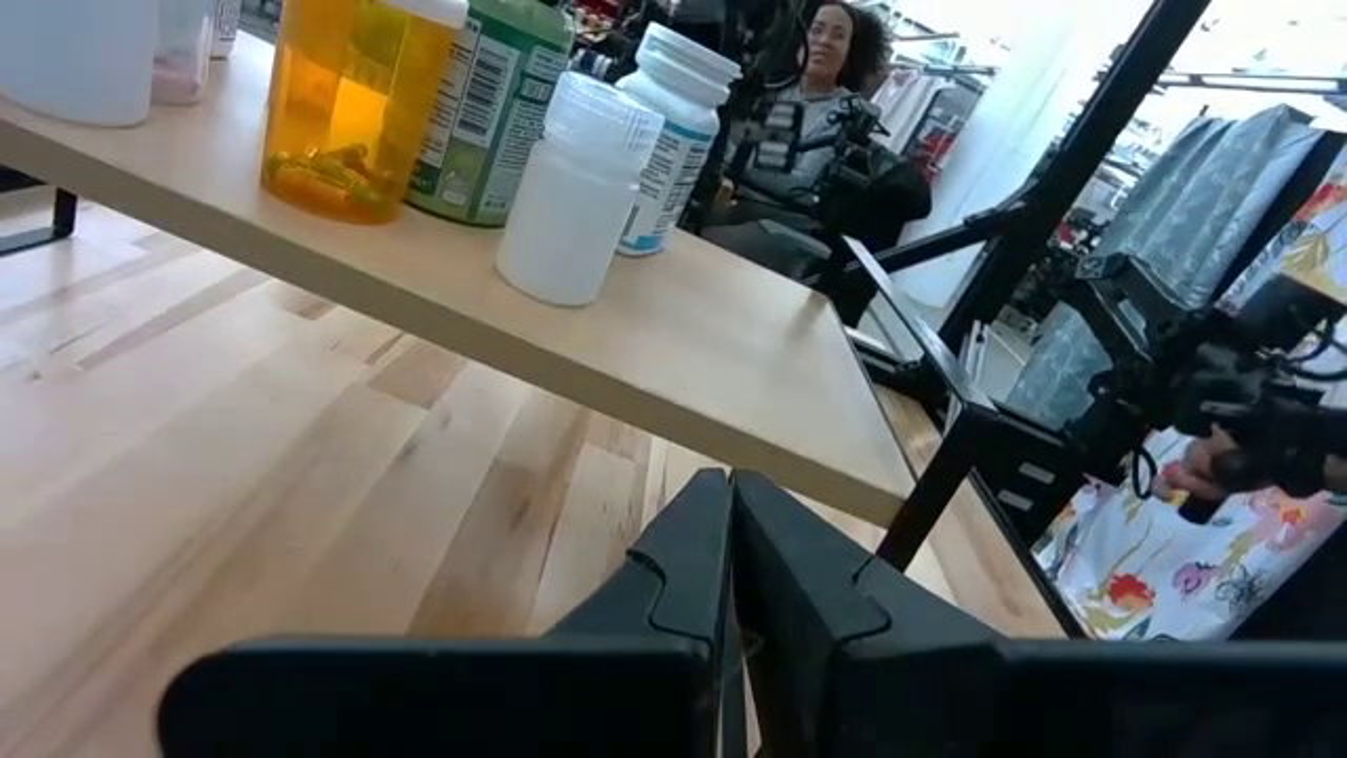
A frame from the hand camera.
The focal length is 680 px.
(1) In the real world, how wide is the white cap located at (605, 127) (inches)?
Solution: 0.9 in
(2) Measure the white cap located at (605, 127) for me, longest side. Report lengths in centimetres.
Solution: 3.1 cm
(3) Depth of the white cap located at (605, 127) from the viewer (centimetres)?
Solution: 19.1 cm
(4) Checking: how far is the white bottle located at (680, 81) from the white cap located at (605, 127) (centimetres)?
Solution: 8.3 cm
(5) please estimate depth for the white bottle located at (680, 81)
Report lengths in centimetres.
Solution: 25.8 cm
